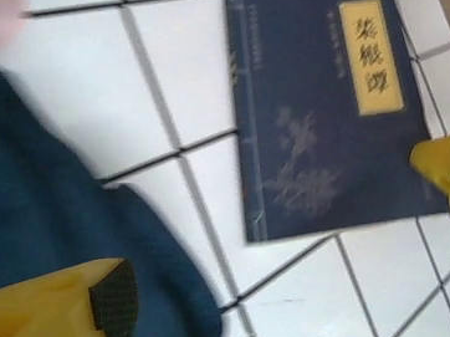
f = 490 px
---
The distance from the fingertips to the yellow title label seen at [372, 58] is 279 millimeters.
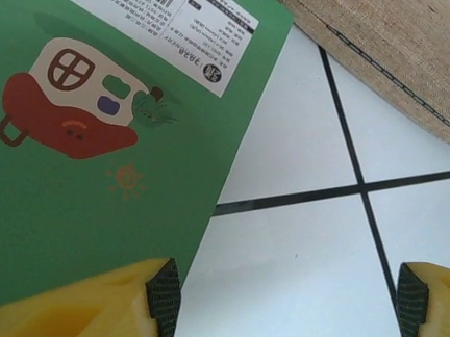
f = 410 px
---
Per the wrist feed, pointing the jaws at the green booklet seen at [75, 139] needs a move up.
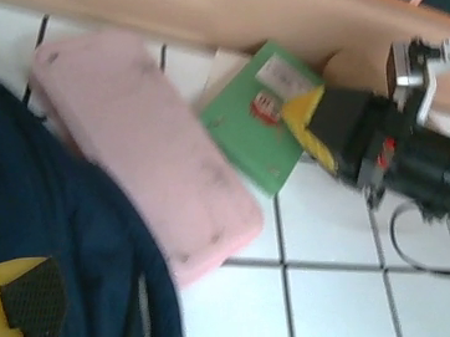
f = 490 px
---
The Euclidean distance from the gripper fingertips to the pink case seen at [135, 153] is 275 millimeters.
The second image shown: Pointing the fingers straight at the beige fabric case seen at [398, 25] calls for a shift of 48 millimeters right and 35 millimeters up.
